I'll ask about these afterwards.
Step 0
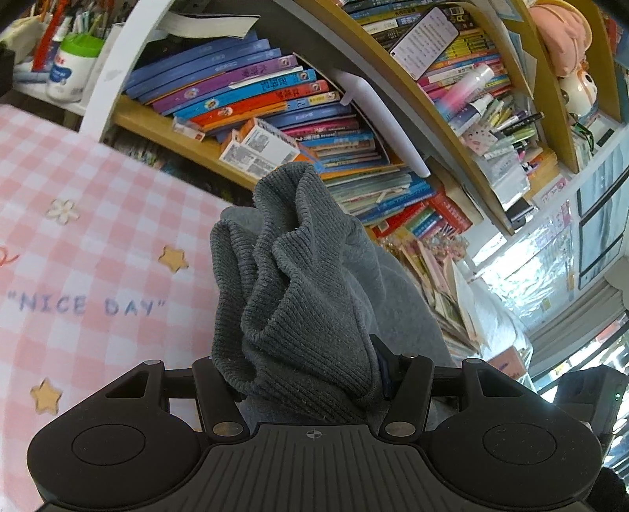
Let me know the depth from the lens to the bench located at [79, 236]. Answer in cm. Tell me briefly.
About 21.4 centimeters from the camera.

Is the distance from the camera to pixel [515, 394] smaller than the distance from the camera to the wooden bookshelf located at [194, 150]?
yes

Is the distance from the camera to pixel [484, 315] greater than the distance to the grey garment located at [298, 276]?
yes

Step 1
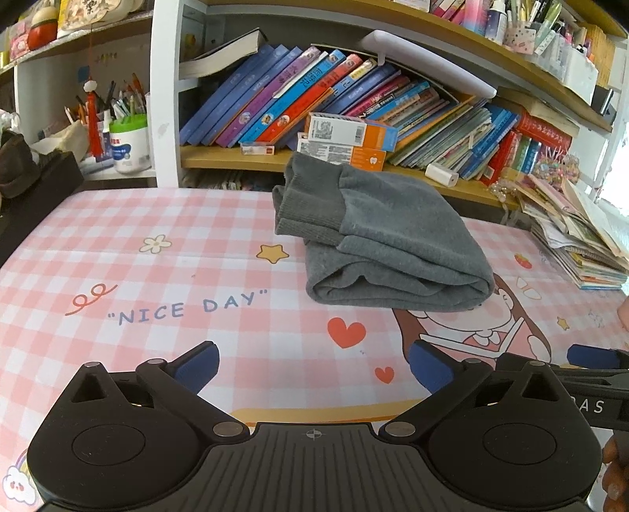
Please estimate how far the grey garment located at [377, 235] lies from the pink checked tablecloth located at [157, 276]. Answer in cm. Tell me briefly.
Best guess: 21.3 centimeters.

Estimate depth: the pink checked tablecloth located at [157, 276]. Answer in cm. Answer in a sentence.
It's 26.5 centimeters away.

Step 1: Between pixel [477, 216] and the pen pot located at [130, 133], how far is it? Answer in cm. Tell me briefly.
Somewhere around 66.7 centimeters.

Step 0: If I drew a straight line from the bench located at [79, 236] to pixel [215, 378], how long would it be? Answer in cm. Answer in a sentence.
The distance is about 24.4 centimeters.

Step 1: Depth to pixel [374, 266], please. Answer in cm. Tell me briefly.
Depth: 23.8 centimeters.

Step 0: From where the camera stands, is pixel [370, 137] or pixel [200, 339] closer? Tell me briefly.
Pixel [200, 339].

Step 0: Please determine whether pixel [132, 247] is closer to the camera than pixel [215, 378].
no

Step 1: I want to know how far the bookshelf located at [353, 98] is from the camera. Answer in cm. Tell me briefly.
42.5 centimeters from the camera.

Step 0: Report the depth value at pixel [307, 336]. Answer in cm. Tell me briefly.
8.9 centimeters or so.

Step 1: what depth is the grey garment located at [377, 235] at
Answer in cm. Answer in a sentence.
It's 22.9 centimeters away.

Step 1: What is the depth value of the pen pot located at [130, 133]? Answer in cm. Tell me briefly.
39.1 centimeters from the camera.

